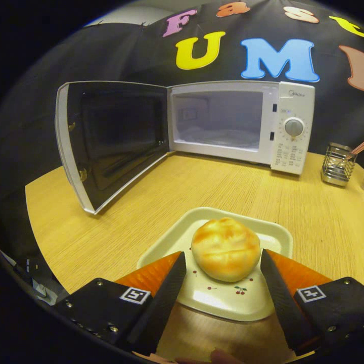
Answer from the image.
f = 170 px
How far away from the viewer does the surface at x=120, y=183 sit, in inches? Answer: About 13.7 in
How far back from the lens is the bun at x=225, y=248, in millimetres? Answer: About 131 mm
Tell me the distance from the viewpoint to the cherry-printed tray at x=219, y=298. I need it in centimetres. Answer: About 12.7 cm
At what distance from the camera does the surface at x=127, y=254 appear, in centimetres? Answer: About 21.2 cm
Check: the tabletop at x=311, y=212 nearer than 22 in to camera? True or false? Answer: True
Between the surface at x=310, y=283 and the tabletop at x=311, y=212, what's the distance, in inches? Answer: About 9.0 in
